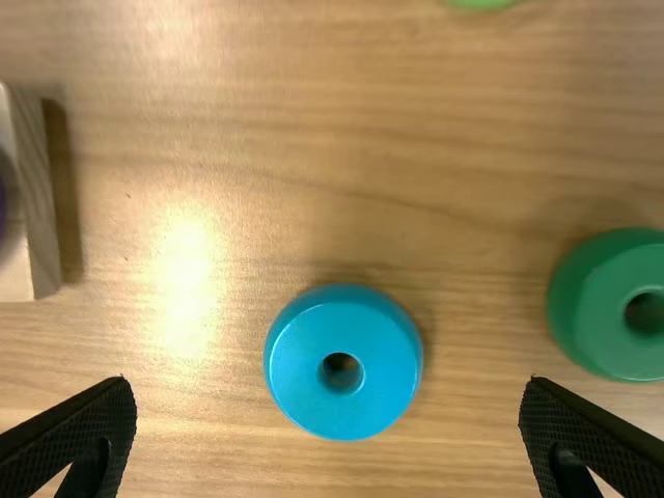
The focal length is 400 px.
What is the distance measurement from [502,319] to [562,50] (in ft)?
0.34

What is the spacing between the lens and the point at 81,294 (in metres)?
0.18

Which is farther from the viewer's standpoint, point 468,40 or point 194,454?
point 194,454

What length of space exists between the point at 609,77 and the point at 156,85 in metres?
0.17

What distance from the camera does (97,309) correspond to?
17.8cm

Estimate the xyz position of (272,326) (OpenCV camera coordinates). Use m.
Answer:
(-0.021, 0.030, 0.161)

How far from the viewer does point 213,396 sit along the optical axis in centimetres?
18.1

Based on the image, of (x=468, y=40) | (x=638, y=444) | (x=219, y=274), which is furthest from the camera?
(x=219, y=274)

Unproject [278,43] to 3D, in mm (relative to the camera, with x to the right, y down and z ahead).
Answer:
(-18, -80, 153)

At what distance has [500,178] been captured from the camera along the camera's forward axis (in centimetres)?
15.5

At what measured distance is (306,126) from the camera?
0.16m

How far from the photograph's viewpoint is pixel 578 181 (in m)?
0.15

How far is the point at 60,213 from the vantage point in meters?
0.17

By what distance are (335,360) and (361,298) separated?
0.03 meters

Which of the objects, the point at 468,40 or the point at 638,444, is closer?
the point at 638,444

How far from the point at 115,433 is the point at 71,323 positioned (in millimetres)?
117

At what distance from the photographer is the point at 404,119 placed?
0.507 ft
